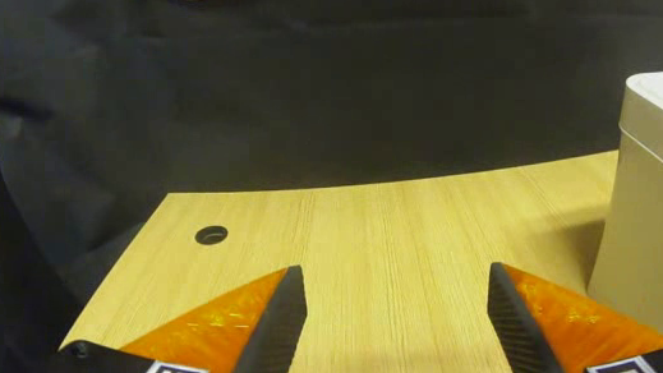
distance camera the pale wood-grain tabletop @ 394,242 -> It's 0.521 meters away.
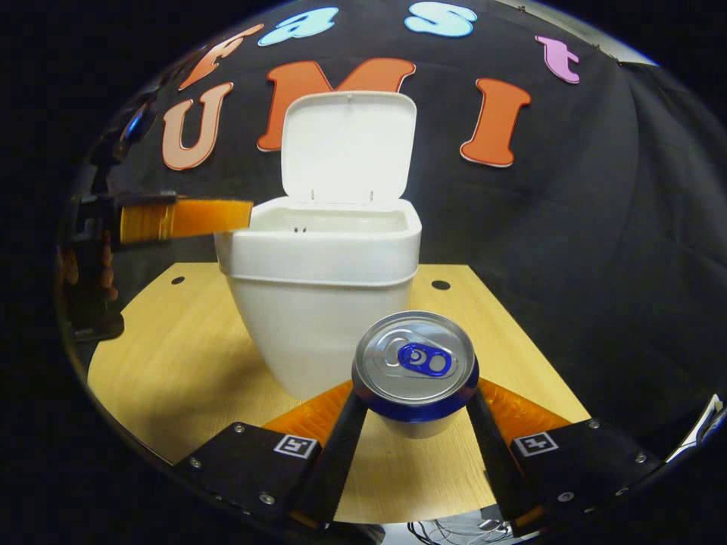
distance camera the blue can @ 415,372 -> It's 0.099 meters away.
